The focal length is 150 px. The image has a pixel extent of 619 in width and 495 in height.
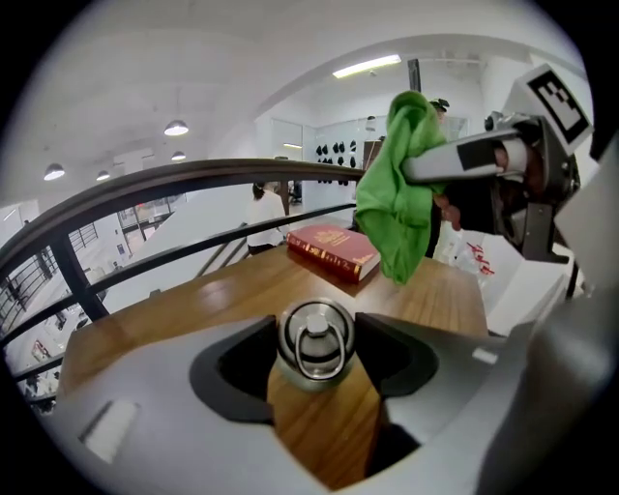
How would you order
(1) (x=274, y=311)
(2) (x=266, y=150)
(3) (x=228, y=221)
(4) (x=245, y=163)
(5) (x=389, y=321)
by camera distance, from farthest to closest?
(2) (x=266, y=150) → (3) (x=228, y=221) → (4) (x=245, y=163) → (1) (x=274, y=311) → (5) (x=389, y=321)

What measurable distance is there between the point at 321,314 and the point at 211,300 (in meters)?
0.273

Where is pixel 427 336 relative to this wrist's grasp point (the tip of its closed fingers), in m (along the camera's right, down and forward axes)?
(0.056, -0.003, -0.051)

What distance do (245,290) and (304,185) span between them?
3.964 m

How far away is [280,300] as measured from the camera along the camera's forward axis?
27.2 centimetres

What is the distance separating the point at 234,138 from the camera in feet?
8.318

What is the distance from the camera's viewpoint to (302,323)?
3.90 inches

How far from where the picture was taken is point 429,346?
5.1cm

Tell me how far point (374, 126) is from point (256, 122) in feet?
7.907

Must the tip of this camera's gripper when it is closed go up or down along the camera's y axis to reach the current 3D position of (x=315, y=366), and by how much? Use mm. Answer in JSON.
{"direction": "down", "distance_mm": 29}

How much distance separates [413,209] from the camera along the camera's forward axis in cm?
10.8

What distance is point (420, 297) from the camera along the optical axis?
0.267m

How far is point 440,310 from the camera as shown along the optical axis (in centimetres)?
22.6

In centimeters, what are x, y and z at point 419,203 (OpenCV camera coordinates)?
(9.2, -3.6, 10.5)

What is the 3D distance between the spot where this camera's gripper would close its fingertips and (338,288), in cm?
20.4

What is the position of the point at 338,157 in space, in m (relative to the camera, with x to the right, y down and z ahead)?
(0.625, -2.060, 3.028)

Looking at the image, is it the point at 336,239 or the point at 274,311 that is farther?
the point at 336,239

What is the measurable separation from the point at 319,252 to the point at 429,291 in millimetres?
289

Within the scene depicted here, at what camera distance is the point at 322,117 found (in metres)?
2.779

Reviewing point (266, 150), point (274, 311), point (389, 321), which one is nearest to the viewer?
point (389, 321)

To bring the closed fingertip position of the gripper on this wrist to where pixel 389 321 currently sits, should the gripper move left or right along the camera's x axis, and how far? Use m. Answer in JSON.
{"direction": "right", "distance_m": 0.045}

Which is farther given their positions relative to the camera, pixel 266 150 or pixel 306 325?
pixel 266 150

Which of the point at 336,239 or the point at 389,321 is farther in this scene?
the point at 336,239

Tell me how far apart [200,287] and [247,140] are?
3.183 metres

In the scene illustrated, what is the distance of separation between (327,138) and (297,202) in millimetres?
1821

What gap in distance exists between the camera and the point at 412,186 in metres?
0.107

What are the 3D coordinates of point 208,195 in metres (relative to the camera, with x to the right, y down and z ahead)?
(-1.238, -0.602, 1.474)
